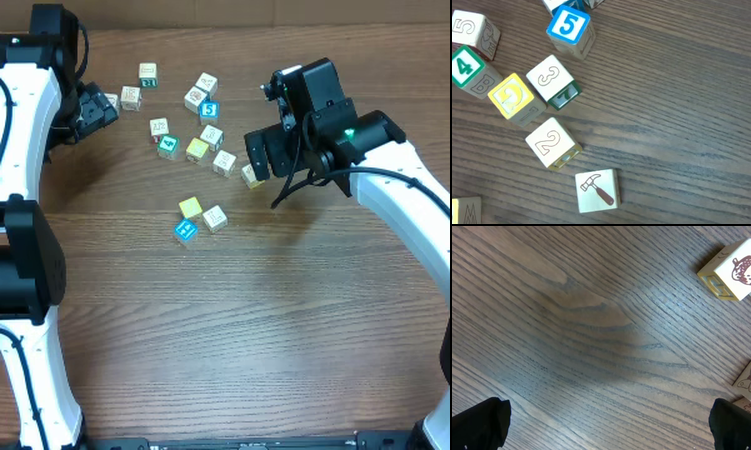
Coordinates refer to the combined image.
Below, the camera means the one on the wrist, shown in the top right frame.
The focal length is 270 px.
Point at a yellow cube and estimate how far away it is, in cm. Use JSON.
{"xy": [512, 97], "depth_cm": 22.2}
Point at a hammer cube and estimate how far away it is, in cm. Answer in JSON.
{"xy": [598, 191], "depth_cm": 20.7}
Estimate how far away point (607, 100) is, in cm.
24.9
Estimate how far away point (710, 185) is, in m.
0.233
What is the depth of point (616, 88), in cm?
25.1
